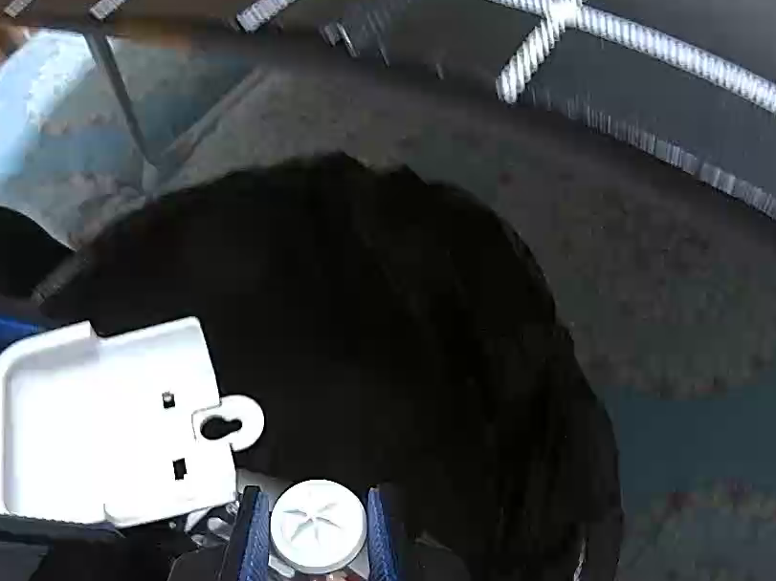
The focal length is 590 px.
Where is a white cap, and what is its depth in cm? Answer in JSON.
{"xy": [318, 525], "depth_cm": 12.1}
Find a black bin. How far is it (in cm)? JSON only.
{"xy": [426, 336], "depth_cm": 19.3}
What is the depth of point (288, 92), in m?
0.477
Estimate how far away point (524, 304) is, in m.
0.167
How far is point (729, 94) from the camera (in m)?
0.065
